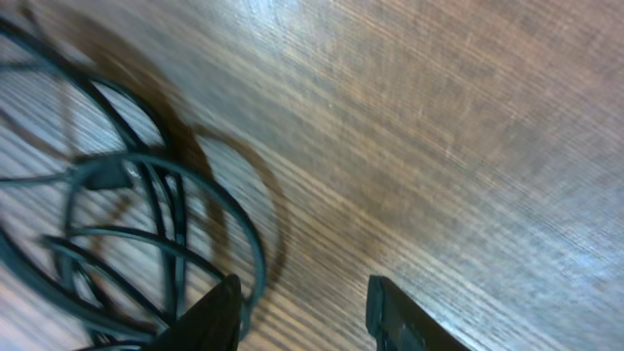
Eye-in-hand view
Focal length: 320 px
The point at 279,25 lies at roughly 0.095 m from the camera.
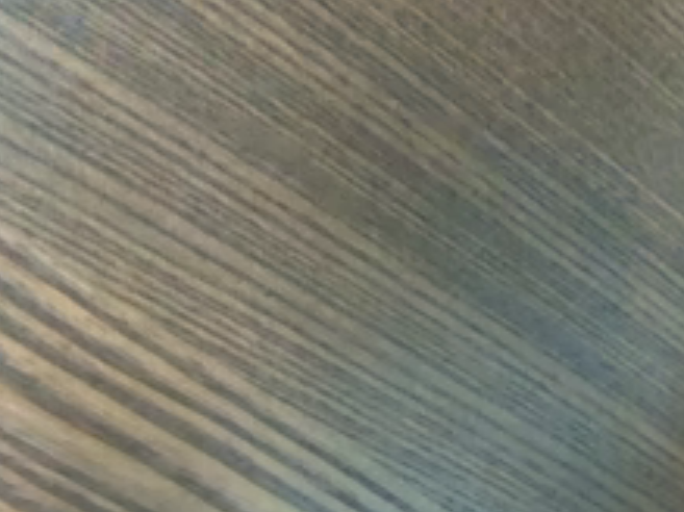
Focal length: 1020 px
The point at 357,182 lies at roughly 0.165 m from the camera.
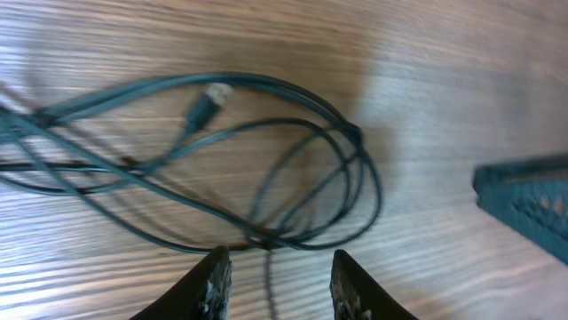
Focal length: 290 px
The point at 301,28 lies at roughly 0.175 m from the camera.
